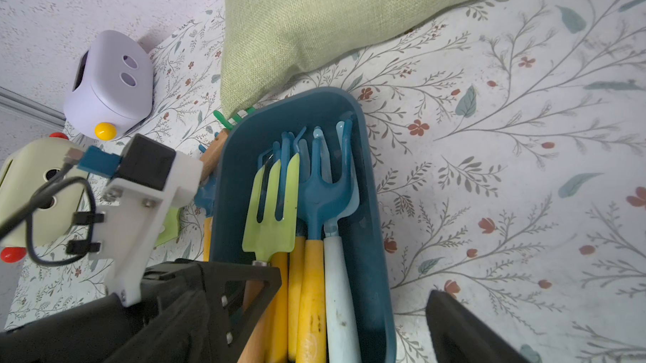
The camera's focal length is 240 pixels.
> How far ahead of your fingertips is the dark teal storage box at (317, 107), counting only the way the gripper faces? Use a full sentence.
The dark teal storage box at (317, 107) lies ahead of the gripper tips, along the gripper axis, by 190 mm.
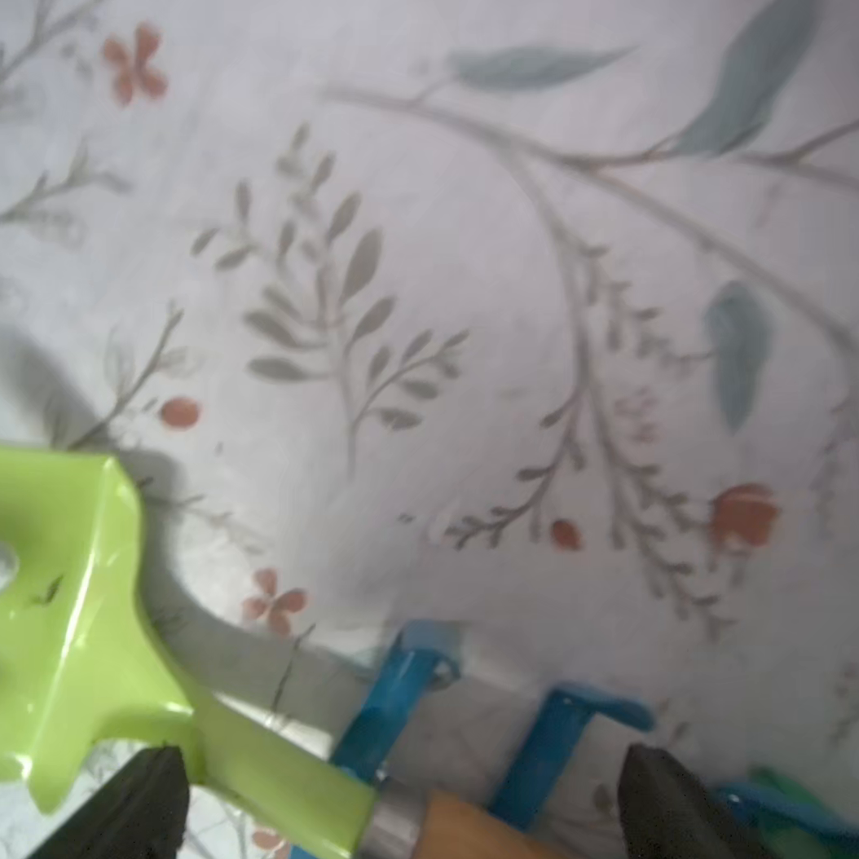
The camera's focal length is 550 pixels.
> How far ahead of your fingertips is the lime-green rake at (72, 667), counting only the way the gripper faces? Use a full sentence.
The lime-green rake at (72, 667) lies ahead of the gripper tips, along the gripper axis, by 17 mm.
